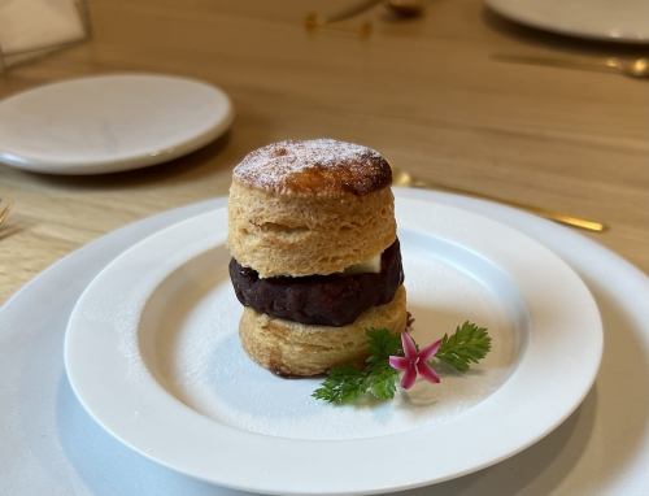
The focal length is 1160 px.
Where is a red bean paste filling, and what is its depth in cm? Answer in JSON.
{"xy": [319, 292], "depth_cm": 37.4}
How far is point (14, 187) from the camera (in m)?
0.533
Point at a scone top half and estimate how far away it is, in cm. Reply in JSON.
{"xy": [310, 208], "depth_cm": 36.4}
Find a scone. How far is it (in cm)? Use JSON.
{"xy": [314, 253], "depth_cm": 37.0}
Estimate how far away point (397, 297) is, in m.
0.397
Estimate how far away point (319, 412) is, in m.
0.367
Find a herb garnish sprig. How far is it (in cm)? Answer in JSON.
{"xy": [403, 360], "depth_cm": 36.4}
